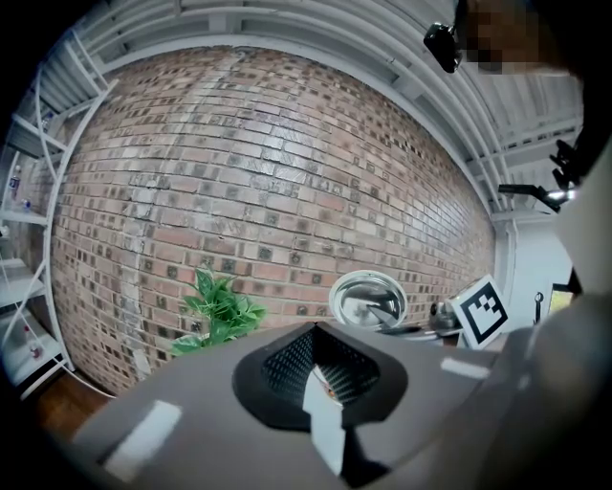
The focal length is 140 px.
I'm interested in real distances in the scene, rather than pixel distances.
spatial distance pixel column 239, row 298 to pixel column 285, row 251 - 225 mm
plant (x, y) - column 222, row 312
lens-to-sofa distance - not in the image
